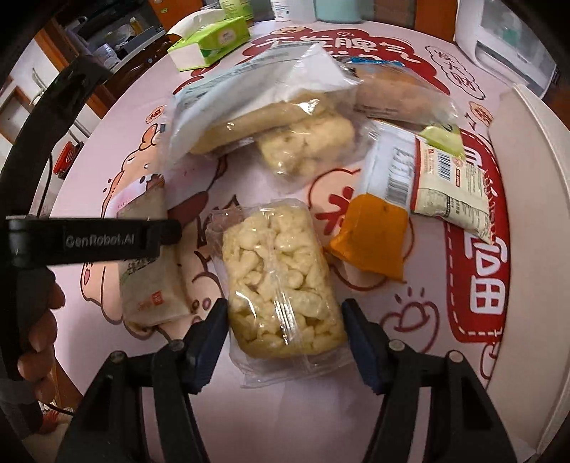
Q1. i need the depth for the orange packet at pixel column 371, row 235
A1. 4.7 in

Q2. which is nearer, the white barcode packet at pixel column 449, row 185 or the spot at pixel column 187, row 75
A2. the white barcode packet at pixel column 449, row 185

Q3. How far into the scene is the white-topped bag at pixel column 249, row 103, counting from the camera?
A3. 4.6 in

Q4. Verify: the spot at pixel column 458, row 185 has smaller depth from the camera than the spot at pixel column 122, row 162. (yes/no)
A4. yes

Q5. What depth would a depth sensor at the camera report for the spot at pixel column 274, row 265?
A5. 4.2 in

